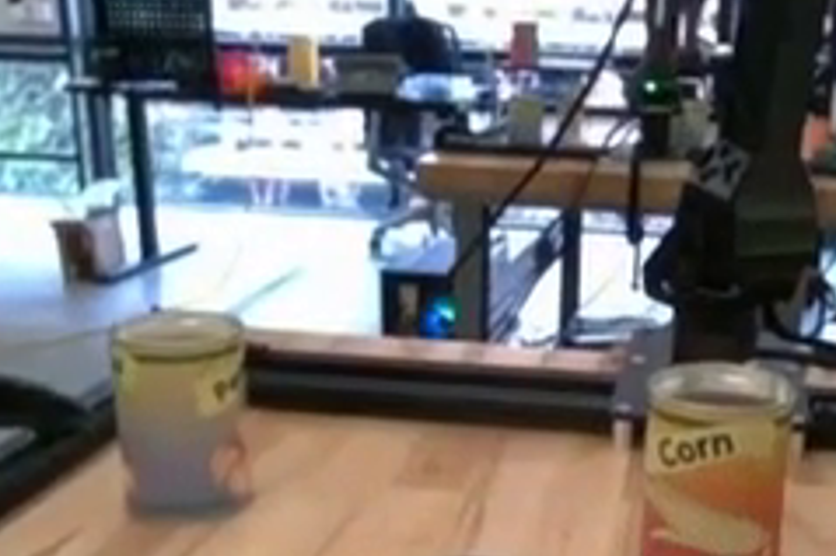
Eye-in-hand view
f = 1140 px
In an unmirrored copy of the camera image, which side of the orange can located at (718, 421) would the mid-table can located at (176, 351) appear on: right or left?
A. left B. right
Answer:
A. left
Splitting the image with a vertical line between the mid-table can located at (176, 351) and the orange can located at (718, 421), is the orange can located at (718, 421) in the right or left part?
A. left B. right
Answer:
B. right
